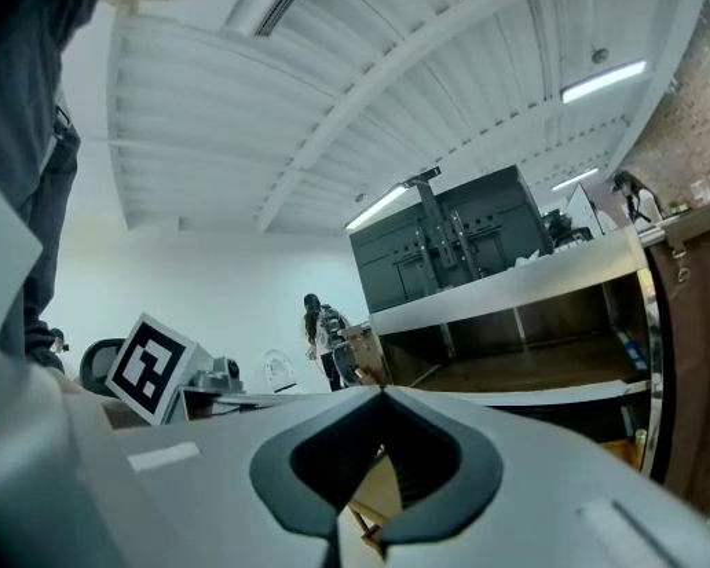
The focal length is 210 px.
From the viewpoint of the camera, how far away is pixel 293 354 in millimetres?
2717

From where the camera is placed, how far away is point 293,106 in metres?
1.464

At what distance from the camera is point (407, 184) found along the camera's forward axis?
1.159 m

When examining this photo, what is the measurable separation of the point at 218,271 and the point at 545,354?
10.216 feet

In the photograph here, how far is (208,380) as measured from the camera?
0.137 meters

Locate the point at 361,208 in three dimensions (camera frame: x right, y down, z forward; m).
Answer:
(0.087, -1.285, 3.417)

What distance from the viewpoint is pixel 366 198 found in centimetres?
319.5

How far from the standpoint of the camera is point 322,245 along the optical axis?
3.569m

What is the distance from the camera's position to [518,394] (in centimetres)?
37.9

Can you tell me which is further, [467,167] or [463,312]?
[467,167]

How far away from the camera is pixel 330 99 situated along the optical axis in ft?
4.848

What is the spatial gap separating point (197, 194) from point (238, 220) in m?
0.765

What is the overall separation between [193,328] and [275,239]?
165.4 cm

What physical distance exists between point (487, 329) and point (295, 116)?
2.191 metres

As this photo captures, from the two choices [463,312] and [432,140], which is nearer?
[463,312]

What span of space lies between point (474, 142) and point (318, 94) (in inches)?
84.51

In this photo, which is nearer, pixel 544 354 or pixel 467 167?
pixel 544 354

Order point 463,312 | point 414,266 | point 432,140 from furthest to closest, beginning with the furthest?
point 432,140
point 414,266
point 463,312

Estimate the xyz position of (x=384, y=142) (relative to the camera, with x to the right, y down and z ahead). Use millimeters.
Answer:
(301, -1636, 2104)

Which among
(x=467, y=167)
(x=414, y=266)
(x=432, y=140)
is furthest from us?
(x=467, y=167)

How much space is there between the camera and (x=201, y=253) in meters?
2.405

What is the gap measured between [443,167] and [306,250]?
2.489 m

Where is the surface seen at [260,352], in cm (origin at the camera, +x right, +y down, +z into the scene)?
(-119.2, 85.4, 248.5)
